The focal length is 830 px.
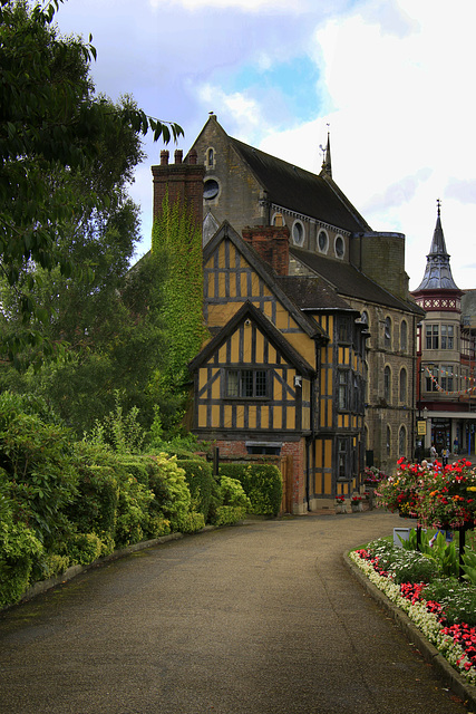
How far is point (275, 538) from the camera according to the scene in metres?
16.7

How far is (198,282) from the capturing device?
29.3m

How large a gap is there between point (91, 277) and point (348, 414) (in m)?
25.1

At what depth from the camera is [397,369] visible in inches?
2153

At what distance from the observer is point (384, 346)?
174ft

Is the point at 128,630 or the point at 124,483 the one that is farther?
the point at 124,483

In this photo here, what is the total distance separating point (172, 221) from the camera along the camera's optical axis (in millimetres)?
29484

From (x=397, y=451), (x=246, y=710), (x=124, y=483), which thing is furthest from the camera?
(x=397, y=451)

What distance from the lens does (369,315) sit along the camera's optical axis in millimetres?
51000

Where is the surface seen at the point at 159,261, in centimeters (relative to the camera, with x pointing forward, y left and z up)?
(2734, 256, 313)

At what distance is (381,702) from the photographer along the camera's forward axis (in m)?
5.99

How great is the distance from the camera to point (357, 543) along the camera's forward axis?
16.5 meters

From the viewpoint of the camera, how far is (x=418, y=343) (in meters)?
75.3

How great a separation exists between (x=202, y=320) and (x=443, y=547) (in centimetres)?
1898

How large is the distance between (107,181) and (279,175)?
24.4 m

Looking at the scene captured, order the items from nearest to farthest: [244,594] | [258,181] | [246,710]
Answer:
[246,710]
[244,594]
[258,181]

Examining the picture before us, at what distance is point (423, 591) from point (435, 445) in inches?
2486

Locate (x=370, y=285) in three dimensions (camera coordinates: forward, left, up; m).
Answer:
(54.62, -8.70, 4.72)

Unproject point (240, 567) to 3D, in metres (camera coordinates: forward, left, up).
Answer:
(11.88, -0.03, -3.00)

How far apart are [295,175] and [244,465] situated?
1336 inches

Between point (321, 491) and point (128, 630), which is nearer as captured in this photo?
point (128, 630)

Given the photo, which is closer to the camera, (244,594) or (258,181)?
(244,594)

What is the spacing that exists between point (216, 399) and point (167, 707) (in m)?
22.5
